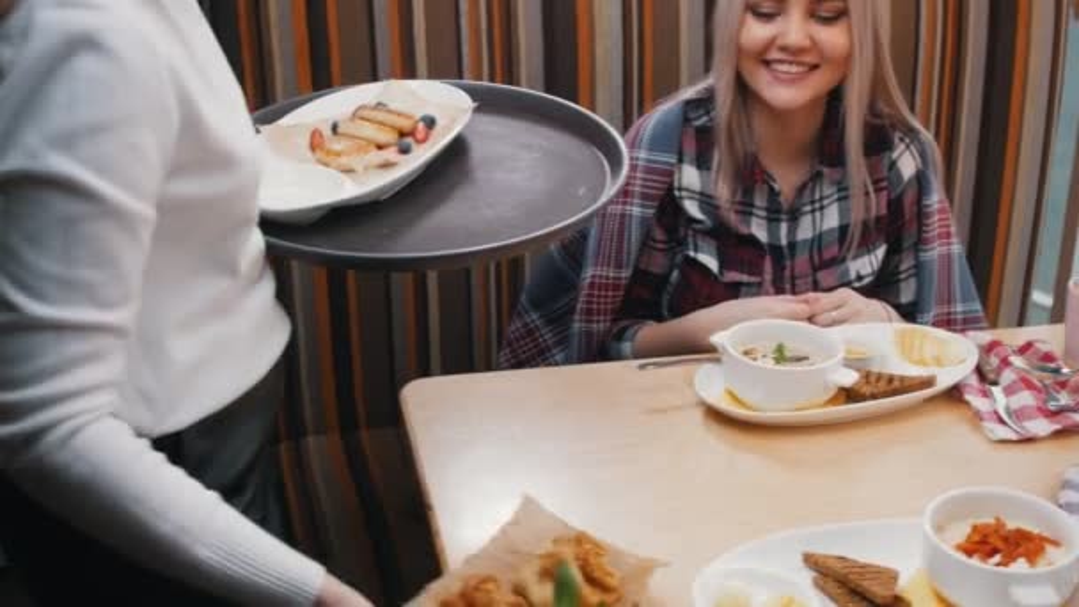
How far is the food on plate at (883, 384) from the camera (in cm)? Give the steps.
Edges: (843, 390), (935, 377)
Physical size: about 10.0 cm
Size in the image = sqrt((935 - 843)^2 + (390 - 377)^2) = 93 px
Focal length: about 1220 px
Distance = focal length * physical size / size in the image = 1220 * 10.0 / 93 = 131.2 cm
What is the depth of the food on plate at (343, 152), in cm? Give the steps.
Edges: (310, 131), (376, 150)
Physical size: about 8.1 cm
Size in the image = sqrt((376 - 310)^2 + (150 - 131)^2) = 69 px
Distance = focal length * physical size / size in the image = 1220 * 8.1 / 69 = 143.2 cm
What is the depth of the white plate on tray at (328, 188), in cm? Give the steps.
Edges: (261, 175), (475, 107)
Physical size: about 26.2 cm
Size in the image = sqrt((475 - 261)^2 + (175 - 107)^2) = 225 px
Distance = focal length * physical size / size in the image = 1220 * 26.2 / 225 = 142.1 cm
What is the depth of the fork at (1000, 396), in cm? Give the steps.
Edges: (983, 356), (1015, 433)
Physical size: about 9.1 cm
Size in the image = sqrt((1015 - 983)^2 + (433 - 356)^2) = 83 px
Distance = focal length * physical size / size in the image = 1220 * 9.1 / 83 = 133.8 cm
